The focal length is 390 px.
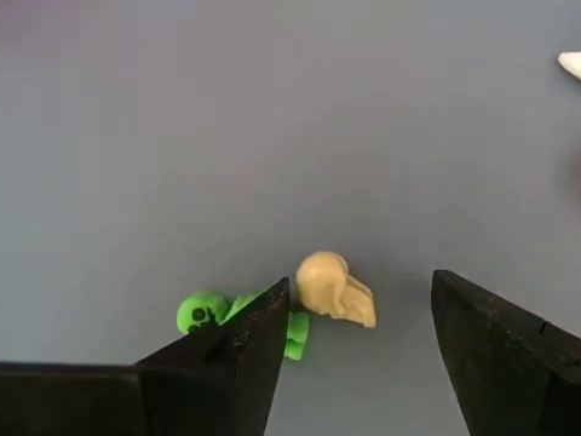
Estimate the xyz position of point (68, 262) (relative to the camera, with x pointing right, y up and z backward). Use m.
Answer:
(-0.065, -0.013, -0.119)

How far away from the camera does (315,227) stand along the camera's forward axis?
114 millimetres

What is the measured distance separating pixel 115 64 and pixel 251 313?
0.285 feet

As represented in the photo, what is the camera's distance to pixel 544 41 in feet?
0.359

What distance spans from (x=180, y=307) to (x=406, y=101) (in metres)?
0.085

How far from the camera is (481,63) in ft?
0.363

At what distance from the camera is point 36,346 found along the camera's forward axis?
119mm

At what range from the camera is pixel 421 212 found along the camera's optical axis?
0.365 ft

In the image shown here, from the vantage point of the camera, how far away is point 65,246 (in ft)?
0.390

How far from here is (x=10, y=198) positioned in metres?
0.120

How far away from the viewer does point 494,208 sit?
11.0cm

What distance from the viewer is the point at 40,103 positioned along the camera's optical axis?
0.120 m

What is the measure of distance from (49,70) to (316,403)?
12.6cm

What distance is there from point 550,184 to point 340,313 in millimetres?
72

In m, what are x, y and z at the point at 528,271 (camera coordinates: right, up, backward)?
(0.069, -0.016, -0.109)

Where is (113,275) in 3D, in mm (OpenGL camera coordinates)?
(-52, -17, -118)

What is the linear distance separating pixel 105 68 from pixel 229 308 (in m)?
0.079

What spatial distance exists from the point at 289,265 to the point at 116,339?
0.182 ft
